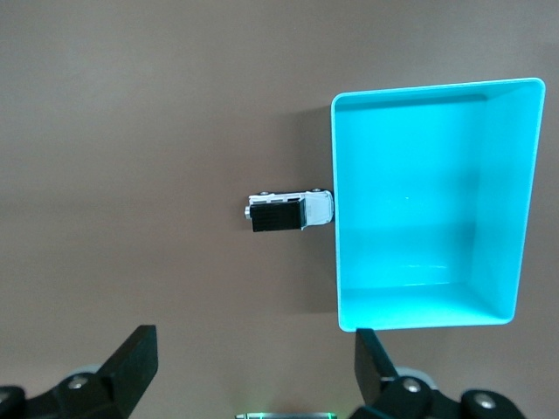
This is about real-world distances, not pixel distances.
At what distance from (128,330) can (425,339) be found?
52.6cm

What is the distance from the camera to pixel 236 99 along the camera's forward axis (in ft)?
1.597

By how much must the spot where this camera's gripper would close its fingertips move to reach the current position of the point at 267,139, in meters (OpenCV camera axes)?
(-0.010, -0.166, 0.338)

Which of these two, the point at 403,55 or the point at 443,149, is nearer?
the point at 403,55

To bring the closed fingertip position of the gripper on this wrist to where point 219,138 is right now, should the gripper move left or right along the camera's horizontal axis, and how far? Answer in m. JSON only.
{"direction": "left", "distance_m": 0.081}

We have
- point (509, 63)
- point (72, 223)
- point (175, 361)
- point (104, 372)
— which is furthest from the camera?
point (175, 361)

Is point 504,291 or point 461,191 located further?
point 461,191

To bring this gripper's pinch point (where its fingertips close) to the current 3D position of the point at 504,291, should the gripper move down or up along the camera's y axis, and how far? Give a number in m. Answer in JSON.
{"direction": "down", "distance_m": 0.054}

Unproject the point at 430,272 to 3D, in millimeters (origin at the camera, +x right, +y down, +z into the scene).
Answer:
(245, 102, 555)

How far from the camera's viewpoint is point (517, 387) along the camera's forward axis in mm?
610

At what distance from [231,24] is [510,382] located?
2.497 ft

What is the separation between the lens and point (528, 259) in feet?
1.773

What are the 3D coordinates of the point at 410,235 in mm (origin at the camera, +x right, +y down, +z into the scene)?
(205, 39, 538)

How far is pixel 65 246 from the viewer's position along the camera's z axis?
0.557 m

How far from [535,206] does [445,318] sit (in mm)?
229

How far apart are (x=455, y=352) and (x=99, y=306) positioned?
0.634 meters

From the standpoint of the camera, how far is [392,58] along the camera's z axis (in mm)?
466

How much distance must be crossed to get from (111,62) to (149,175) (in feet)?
0.551

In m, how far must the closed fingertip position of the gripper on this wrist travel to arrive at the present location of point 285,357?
0.488

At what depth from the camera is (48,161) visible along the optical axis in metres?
0.519

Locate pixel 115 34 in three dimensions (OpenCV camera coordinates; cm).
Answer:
(-23.1, -24.6, 46.6)

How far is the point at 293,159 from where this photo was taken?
20.06 inches

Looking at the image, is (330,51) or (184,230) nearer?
(330,51)

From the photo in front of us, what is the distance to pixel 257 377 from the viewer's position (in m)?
0.621

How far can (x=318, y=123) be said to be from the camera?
0.493 m

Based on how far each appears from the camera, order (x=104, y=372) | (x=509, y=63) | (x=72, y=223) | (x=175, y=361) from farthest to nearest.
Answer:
(x=175, y=361), (x=72, y=223), (x=509, y=63), (x=104, y=372)

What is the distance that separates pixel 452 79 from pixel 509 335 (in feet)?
1.456
